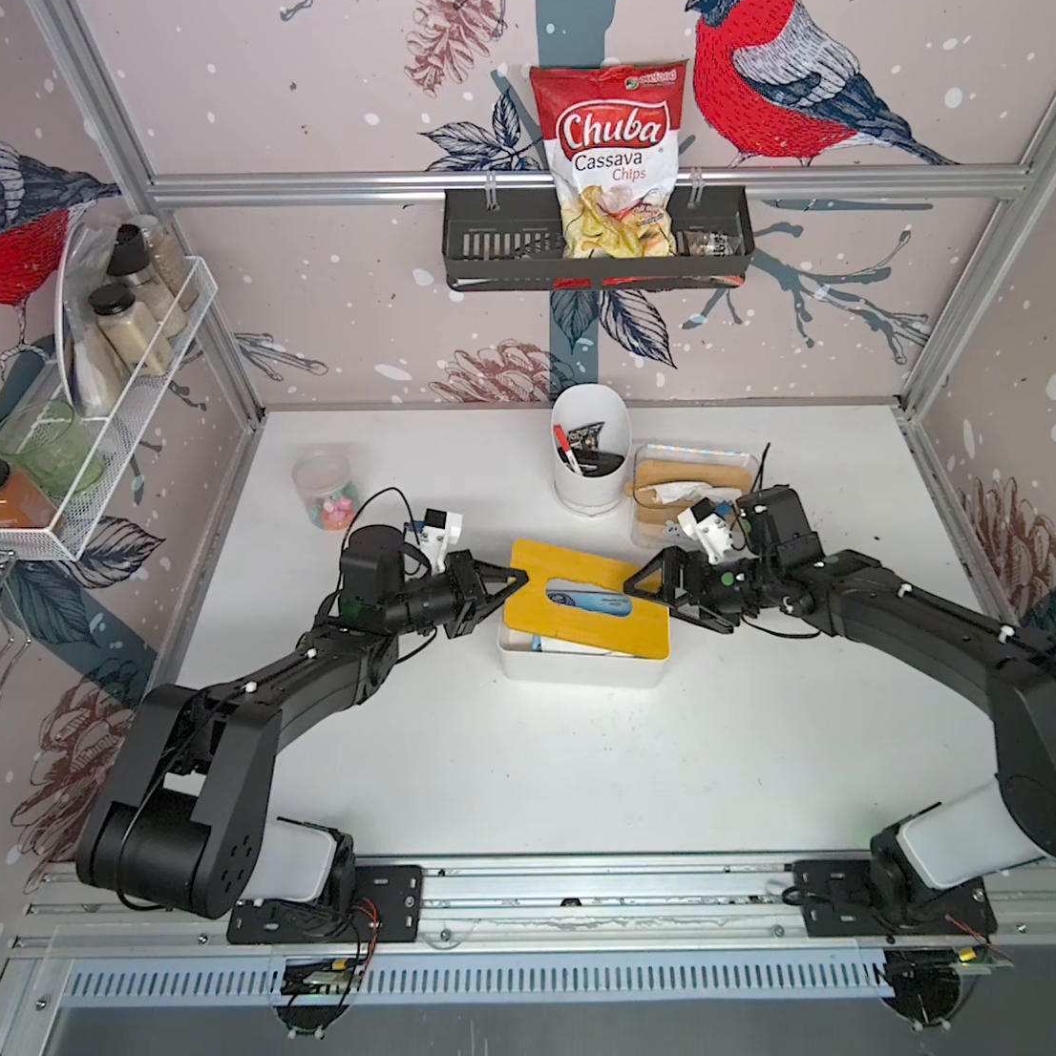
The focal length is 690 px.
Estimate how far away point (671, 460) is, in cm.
105.4
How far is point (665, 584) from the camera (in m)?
0.773
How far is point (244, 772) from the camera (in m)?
0.445
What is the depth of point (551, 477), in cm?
109.5
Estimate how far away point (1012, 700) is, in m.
0.452
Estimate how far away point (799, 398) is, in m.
1.282
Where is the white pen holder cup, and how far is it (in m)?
(590, 423), 1.053 m
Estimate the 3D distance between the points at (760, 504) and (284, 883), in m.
0.559
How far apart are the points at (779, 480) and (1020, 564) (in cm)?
35.4
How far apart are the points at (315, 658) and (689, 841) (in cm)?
48.6
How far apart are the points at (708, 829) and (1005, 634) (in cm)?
45.7
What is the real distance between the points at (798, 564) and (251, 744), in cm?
52.9
